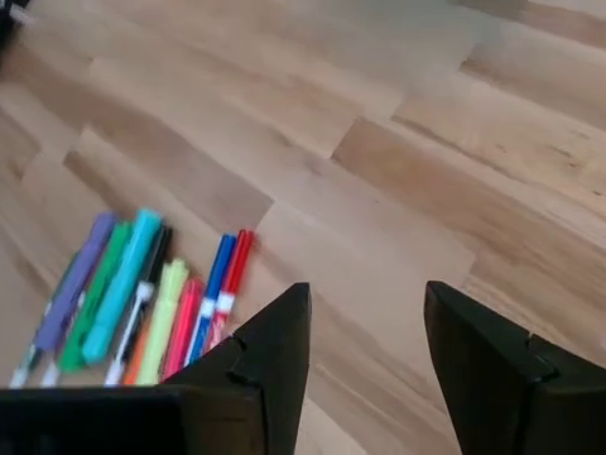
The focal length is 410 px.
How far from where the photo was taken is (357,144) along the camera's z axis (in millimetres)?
282

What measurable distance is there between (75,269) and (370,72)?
0.938 ft

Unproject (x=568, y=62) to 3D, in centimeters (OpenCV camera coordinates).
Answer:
(16.0, -9.9, 23.4)

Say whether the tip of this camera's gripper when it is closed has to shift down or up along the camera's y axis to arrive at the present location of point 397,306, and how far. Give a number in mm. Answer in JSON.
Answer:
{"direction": "down", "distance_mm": 29}

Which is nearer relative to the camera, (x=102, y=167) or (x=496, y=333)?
(x=496, y=333)

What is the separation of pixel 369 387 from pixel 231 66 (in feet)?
0.900

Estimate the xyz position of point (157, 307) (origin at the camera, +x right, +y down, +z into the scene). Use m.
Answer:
(-0.105, 0.058, 0.304)

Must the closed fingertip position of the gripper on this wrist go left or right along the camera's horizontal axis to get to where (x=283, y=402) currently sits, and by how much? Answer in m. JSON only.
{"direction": "left", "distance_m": 0.021}

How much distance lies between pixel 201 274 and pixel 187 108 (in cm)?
14.8

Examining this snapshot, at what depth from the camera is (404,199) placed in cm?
25.9

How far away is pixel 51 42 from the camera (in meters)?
0.478

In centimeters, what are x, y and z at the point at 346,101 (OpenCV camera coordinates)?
(3.2, -9.1, 29.4)

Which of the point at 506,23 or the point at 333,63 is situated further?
the point at 333,63

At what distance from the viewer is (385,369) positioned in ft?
0.788

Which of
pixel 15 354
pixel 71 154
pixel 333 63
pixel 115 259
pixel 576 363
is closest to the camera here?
pixel 576 363

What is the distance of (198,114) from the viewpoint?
353mm

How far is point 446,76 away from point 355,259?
0.136m

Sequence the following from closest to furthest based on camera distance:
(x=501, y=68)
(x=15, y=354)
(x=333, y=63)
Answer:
(x=501, y=68)
(x=333, y=63)
(x=15, y=354)

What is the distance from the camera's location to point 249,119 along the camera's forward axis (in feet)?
1.077

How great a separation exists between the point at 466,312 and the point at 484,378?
1.5 cm

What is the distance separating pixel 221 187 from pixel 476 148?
0.617 ft

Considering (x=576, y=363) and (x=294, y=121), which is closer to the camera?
(x=576, y=363)

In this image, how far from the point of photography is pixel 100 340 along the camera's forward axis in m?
0.323

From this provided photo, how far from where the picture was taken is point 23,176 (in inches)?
17.27

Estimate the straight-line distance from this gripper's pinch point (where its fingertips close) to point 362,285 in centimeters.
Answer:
15.2

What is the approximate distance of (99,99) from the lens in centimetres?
41.6

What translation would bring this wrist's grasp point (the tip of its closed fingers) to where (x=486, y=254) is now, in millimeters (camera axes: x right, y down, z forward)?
(88, -3, 122)
